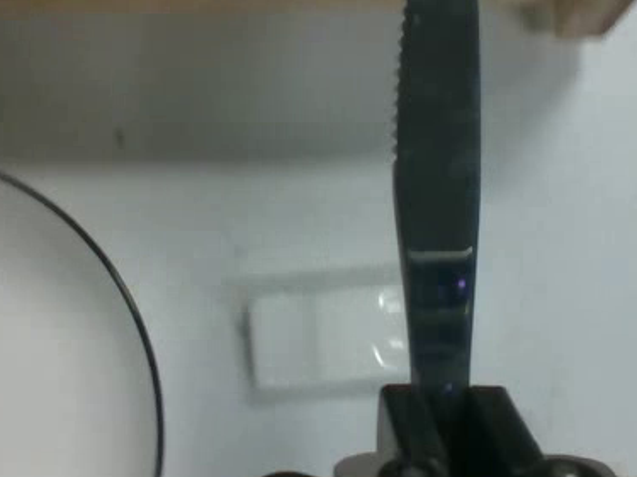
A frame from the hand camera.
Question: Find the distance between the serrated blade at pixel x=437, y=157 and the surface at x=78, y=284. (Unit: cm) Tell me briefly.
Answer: They're about 20.2 centimetres apart.

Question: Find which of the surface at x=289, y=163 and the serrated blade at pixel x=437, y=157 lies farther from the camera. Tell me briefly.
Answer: I think the surface at x=289, y=163.

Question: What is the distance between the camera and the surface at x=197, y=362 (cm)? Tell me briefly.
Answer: That's 35.7 centimetres.

